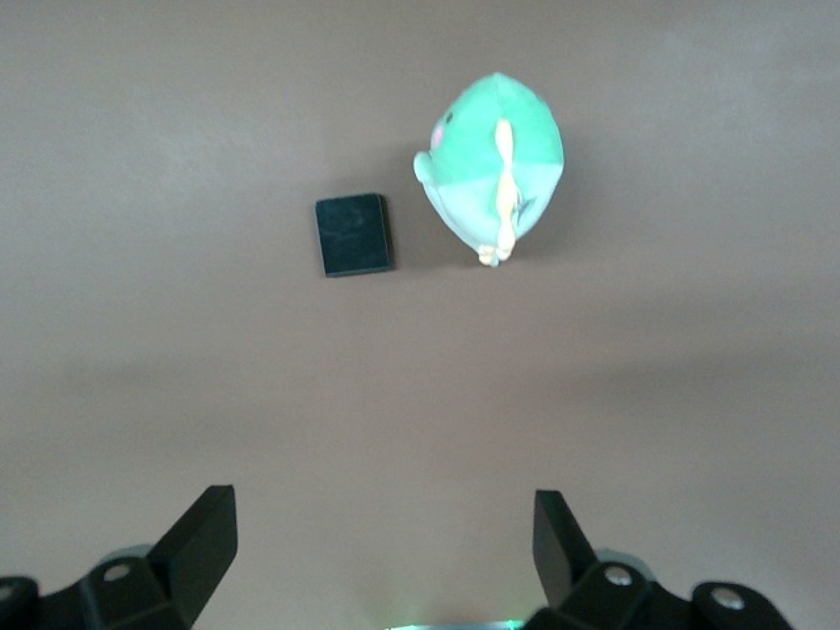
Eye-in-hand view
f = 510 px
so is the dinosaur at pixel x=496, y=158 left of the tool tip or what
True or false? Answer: False.
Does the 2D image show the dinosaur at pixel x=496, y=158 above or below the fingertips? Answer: Above.
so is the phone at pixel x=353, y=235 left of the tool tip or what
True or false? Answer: True.
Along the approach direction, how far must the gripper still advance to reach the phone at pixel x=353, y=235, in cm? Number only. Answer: 39.9
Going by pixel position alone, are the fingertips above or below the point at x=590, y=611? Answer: Above.
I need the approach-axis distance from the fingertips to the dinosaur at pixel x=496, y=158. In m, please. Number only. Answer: 0.219
